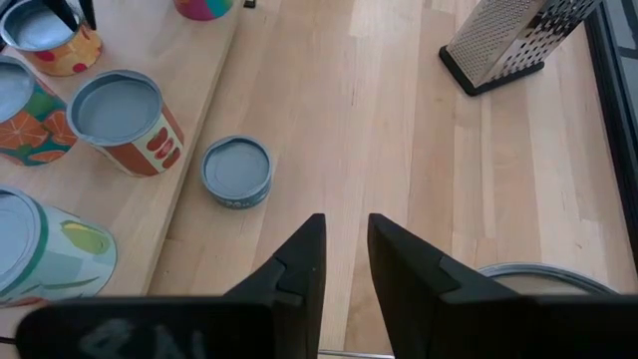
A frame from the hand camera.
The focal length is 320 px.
Someone sees this photo directly on a screen. Which half, right or left, should they look at to find the red-and-white can near (x=126, y=119)?
=> left
Going left to right through the image, is the red-and-white can near (x=126, y=119) the first of the red-and-white can near (x=126, y=119) and the small teal can near (x=236, y=172) you would count?
=> yes
